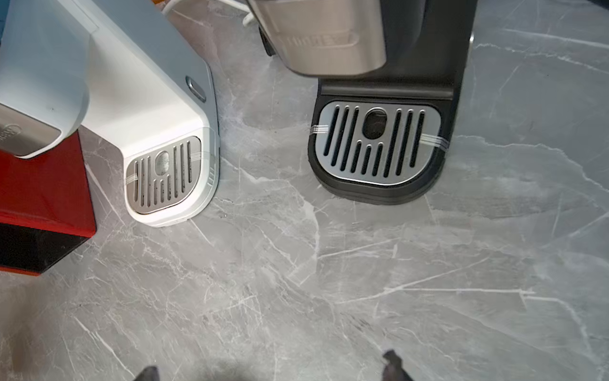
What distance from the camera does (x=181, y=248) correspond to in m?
0.337

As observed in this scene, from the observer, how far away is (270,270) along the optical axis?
0.302m

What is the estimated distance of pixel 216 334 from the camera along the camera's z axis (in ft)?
0.974

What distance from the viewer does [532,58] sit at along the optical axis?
29.5cm

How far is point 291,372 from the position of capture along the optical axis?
0.883 feet

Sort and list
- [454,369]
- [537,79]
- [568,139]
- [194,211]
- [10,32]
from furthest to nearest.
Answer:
[194,211], [537,79], [568,139], [454,369], [10,32]

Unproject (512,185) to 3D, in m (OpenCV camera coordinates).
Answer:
(0.160, -0.003, 0.269)

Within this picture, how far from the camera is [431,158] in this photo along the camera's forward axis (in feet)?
0.876

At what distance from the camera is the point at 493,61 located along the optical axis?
30.4cm

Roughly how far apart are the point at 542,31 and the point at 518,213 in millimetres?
152

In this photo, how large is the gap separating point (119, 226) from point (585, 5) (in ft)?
1.641

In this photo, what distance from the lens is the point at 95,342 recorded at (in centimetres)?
33.3

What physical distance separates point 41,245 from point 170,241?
0.200 metres

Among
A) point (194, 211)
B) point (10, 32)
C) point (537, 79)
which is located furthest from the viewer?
point (194, 211)

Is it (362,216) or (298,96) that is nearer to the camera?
(362,216)

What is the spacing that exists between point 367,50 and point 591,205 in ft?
0.723

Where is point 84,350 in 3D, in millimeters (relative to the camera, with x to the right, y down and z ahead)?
(-249, 169, 333)

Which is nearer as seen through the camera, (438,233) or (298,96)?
(438,233)

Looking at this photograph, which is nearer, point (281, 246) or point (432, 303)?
point (432, 303)

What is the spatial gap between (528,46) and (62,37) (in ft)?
1.208

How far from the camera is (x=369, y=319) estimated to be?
26.6 cm

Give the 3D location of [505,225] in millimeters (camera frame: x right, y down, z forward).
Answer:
(151, 25, 261)

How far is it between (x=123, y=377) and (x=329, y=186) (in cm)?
27.9
